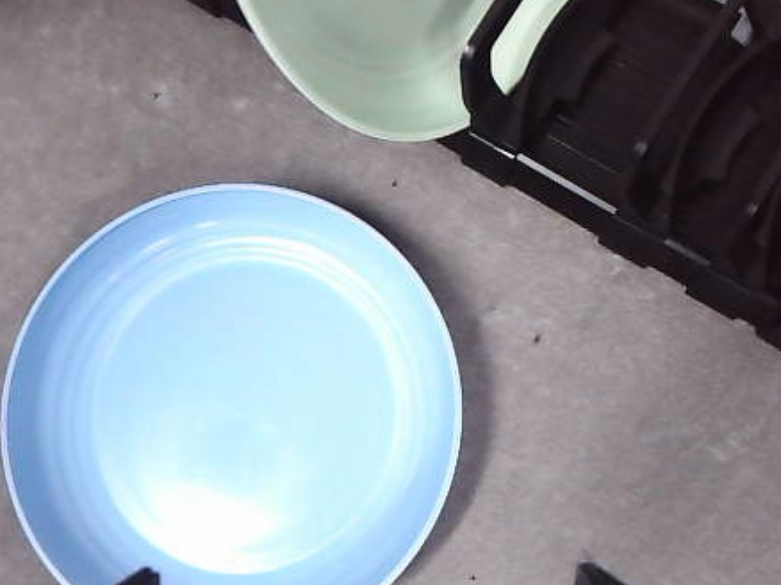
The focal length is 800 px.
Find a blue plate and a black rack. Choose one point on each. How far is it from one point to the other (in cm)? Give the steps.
Blue plate: pixel (236, 414), depth ≈ 36.1 cm
Black rack: pixel (705, 152), depth ≈ 33.4 cm
Difference in the image plane ≈ 22.6 cm
Depth difference = 36.1 - 33.4 = 2.7 cm
Straight-line distance = sqrt(difference in the image plane^2 + depth difference^2) = sqrt(22.6^2 + 2.7^2) = 22.8 cm
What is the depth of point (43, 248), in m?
0.39
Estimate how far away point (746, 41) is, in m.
0.34
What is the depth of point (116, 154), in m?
0.39
